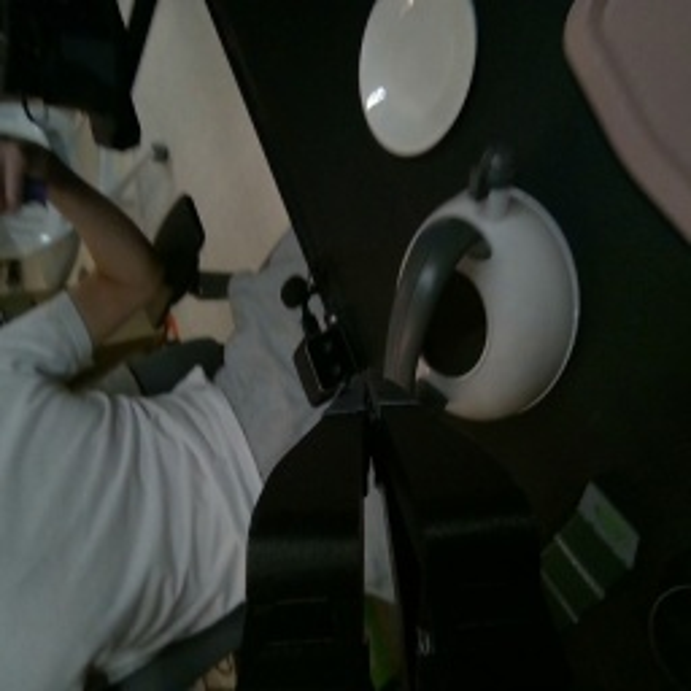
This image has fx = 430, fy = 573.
1. At what distance from the camera does the kettle appear in inches?
10.0
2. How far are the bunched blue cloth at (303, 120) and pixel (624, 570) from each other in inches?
Not found.
3. Let me know the depth of pixel (649, 381). Report lengths in inches.
10.4
4. What's the depth to pixel (244, 182) in inches?
63.0
